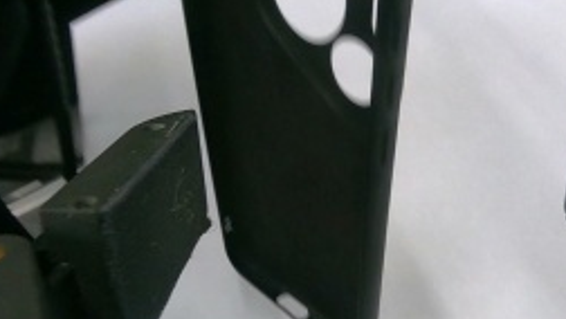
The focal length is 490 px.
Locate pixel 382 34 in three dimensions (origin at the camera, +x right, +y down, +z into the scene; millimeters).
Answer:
(21, -27, 101)

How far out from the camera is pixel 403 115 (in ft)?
0.920

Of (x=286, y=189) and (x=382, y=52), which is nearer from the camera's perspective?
(x=382, y=52)

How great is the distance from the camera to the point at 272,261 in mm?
186

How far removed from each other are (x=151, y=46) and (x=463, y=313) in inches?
12.84

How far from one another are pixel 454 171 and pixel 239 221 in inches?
4.77

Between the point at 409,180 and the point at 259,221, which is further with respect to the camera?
the point at 409,180

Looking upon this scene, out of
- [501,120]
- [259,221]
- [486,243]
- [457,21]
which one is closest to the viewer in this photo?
[259,221]

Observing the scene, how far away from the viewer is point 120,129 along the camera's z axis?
1.209 feet

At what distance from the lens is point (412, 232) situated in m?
0.236

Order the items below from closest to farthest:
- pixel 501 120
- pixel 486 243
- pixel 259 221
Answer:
pixel 259 221
pixel 486 243
pixel 501 120

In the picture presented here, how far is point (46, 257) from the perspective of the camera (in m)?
0.076

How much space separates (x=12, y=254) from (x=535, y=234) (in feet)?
0.677

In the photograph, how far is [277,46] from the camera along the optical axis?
0.424ft

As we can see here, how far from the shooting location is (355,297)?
0.513 feet

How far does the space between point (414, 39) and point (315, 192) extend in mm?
206

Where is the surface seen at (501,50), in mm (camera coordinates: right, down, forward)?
(133, -67, 280)

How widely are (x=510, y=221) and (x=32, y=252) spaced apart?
0.668ft

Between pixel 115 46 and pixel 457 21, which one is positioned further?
pixel 115 46

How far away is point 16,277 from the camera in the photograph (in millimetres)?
69

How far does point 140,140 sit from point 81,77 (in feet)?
1.205

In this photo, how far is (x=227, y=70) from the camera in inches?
5.82

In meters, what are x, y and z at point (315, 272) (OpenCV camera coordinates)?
(0.012, 0.039, 0.168)
